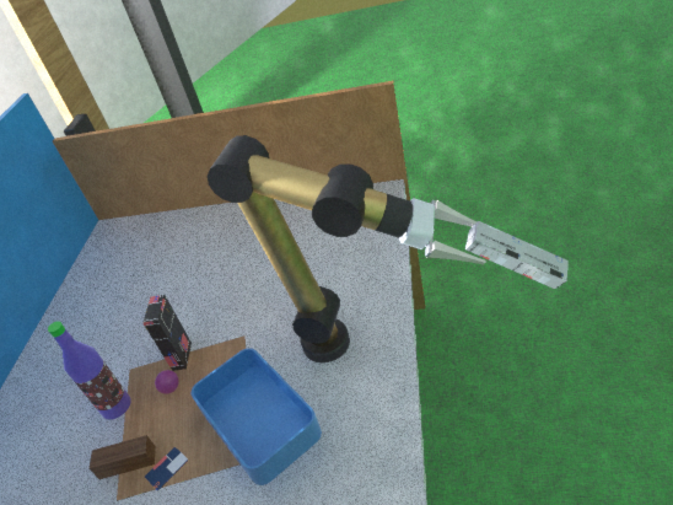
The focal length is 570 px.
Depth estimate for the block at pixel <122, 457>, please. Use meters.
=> 1.22 m
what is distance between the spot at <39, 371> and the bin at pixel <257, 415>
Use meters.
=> 0.68 m
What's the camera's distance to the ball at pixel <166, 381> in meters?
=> 1.35 m
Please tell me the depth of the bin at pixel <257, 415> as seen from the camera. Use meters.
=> 1.29 m
